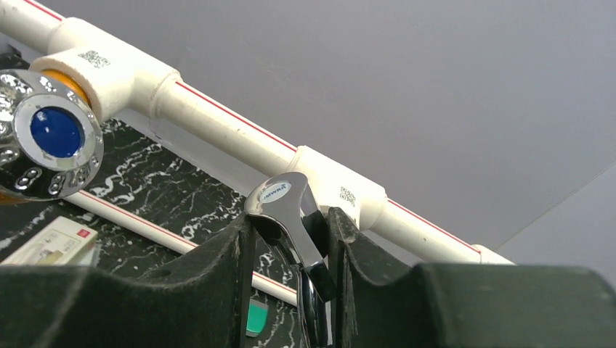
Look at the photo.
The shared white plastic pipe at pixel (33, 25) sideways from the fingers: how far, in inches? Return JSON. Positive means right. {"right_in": -5.5}
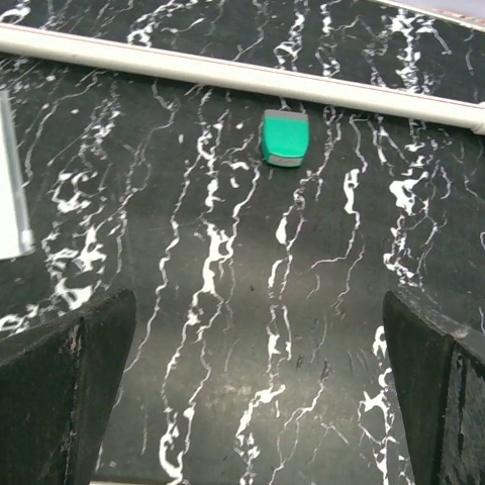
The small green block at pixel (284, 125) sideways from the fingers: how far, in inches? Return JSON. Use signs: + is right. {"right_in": 0.6}
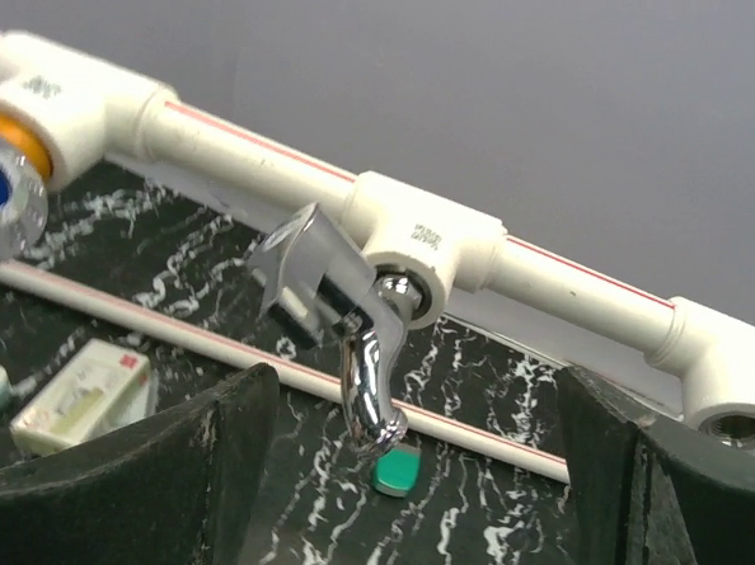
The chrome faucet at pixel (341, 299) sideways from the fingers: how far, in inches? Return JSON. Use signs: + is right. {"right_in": -0.9}
